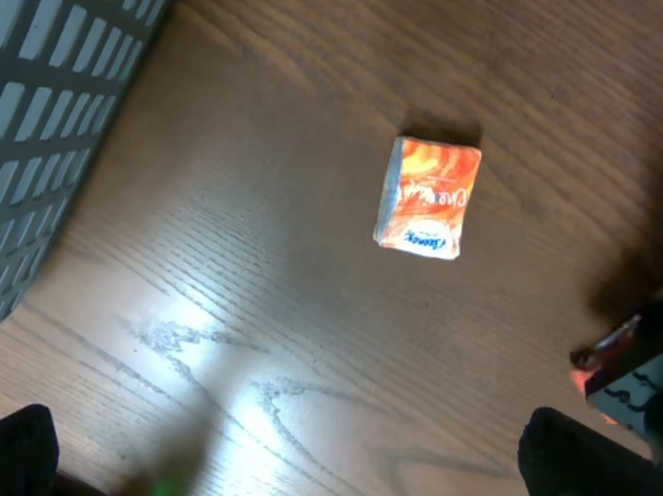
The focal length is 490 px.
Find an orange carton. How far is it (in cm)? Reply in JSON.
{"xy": [429, 196], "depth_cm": 31.5}
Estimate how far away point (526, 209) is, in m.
0.342
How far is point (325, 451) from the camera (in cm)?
39.6
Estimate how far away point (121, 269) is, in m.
0.374
